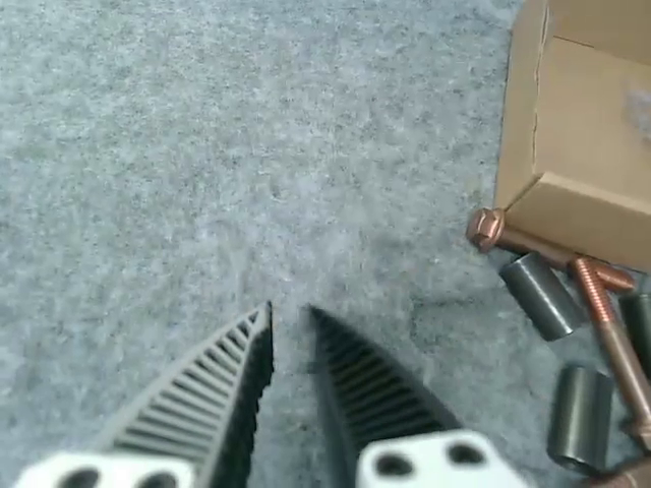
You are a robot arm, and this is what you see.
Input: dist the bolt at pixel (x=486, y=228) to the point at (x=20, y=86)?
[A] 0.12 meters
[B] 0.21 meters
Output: [B]
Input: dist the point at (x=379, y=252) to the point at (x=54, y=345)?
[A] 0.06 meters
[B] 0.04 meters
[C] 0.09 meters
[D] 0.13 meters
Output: [D]
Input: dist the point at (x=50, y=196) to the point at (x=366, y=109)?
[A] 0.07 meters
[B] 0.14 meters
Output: [B]
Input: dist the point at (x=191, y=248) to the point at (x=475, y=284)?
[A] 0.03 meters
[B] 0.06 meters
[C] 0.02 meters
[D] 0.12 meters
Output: [D]
